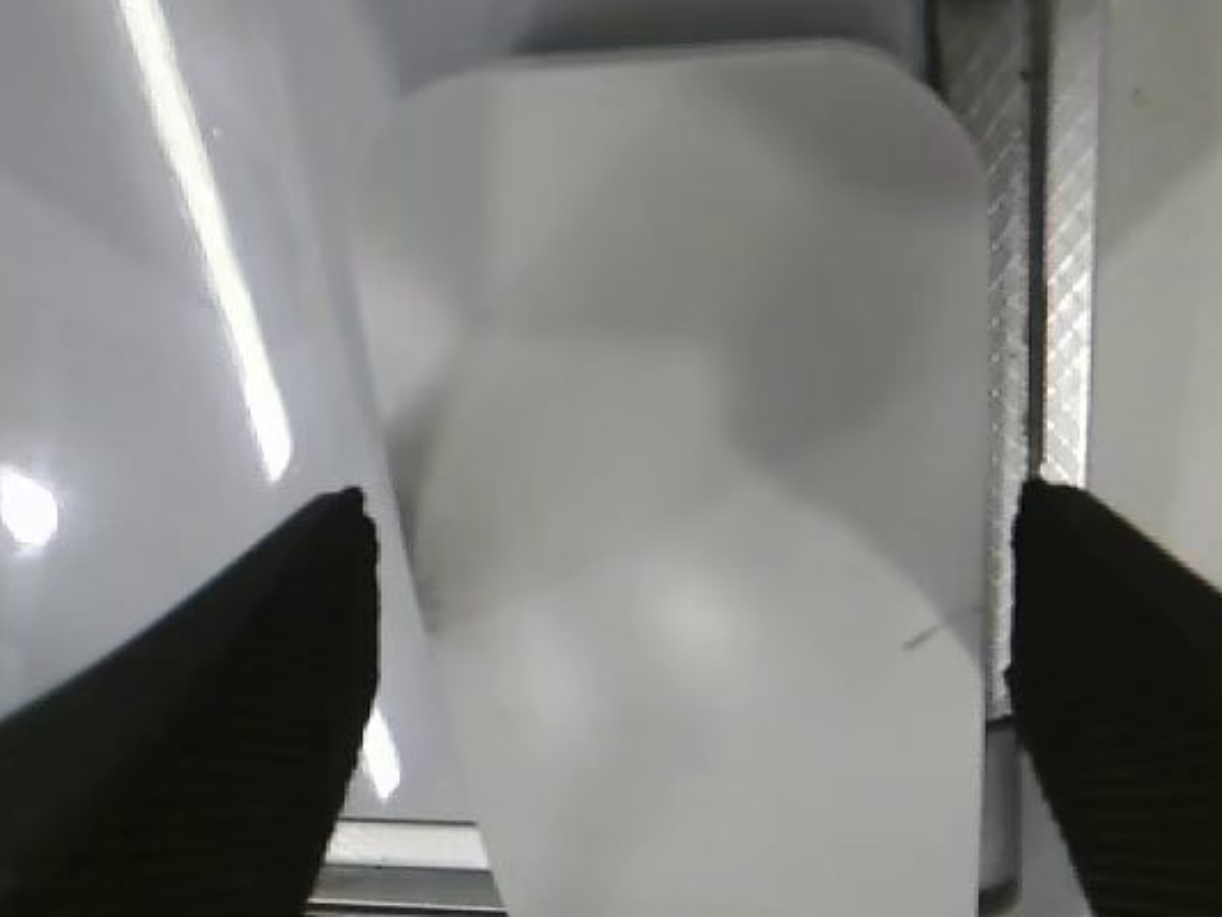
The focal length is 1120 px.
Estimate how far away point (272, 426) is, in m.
0.161
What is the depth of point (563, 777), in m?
0.135
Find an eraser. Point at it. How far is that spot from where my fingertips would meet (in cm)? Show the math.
Where the fingertips would meet: at (688, 560), depth ≈ 12.1 cm
Eraser: at (694, 391), depth ≈ 11.3 cm
Ahead = object depth - fingertip depth = 11.3 - 12.1 = -0.8 cm
Right of the fingertips ≈ 0.1 cm
Down from the fingertips ≈ -1.9 cm
Straight-line distance = sqrt(ahead^2 + right^2 + down^2) = sqrt((-0.8)^2 + 0.1^2 + (-1.9)^2) = 2.1 cm
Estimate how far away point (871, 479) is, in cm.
11.4
